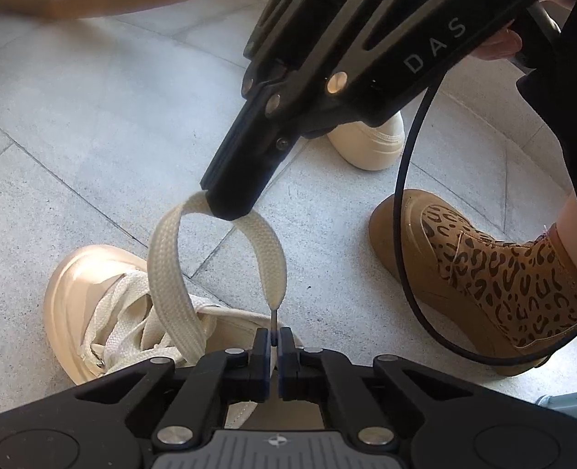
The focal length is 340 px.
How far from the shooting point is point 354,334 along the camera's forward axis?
0.960ft

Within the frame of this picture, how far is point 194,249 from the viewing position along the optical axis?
29.7cm

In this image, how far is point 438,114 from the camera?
548 mm

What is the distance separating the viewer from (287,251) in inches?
12.59

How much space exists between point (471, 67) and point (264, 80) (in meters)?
0.640

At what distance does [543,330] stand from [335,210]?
247 millimetres

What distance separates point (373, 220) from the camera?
1.137 feet

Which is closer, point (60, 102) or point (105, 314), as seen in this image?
point (105, 314)

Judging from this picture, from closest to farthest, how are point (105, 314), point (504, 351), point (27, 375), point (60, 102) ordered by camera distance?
point (105, 314)
point (27, 375)
point (504, 351)
point (60, 102)

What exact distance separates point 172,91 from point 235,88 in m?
0.085

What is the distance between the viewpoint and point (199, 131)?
14.63 inches

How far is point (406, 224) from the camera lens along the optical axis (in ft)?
1.021

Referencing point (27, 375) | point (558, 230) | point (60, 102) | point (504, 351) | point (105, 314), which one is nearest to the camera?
point (105, 314)

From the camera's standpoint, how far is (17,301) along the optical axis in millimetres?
224

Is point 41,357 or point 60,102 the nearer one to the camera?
point 41,357

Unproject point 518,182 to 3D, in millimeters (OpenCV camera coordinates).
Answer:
(424, -102, 525)

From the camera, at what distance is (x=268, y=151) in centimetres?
11.1

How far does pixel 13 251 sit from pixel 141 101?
0.237 metres

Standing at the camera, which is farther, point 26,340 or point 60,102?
point 60,102

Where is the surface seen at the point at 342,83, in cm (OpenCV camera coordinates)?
(1.4, -3.8, 8.0)

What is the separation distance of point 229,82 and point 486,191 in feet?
1.362

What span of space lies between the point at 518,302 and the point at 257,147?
0.269 m

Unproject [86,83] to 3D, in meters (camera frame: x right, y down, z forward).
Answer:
(-0.274, -0.213, 0.377)
